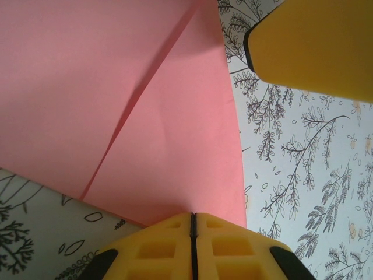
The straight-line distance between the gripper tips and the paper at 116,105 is 0.056 metres.
